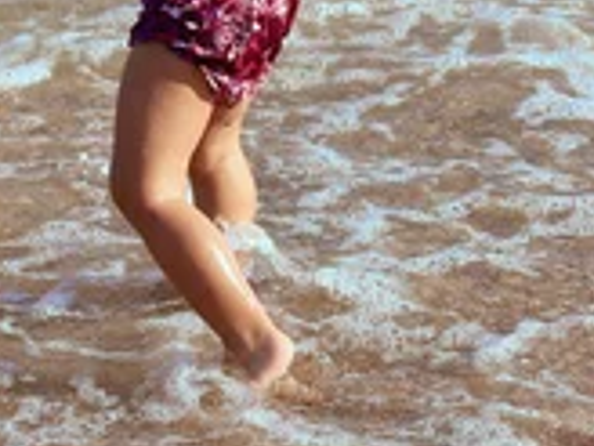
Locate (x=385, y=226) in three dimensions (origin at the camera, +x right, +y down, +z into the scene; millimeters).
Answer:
(201, 8, 5614)

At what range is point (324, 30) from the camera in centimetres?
713

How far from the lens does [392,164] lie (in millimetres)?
6049

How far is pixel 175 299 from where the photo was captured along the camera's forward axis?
5.21m

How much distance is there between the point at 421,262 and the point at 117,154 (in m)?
1.02

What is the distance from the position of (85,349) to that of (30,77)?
1.93 meters

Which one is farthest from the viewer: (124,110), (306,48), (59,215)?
(306,48)

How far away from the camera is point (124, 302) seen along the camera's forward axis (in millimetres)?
5203

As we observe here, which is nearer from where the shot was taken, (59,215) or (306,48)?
(59,215)

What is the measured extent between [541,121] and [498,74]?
39 cm

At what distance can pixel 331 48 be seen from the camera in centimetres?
697

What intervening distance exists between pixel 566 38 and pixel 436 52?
39cm

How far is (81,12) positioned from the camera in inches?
289

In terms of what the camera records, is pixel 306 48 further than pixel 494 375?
Yes

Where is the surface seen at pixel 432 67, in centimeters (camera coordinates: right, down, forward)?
(37, -43, 679)

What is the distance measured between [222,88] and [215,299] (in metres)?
0.39

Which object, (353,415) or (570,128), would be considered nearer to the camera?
(353,415)

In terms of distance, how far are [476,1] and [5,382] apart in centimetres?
301

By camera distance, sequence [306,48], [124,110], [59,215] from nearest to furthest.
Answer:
[124,110], [59,215], [306,48]

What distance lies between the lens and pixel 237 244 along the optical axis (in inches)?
207

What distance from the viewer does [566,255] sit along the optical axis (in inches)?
213

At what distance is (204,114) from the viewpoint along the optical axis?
4.64 metres

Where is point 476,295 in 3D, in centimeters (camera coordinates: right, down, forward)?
(38, 15, 519)
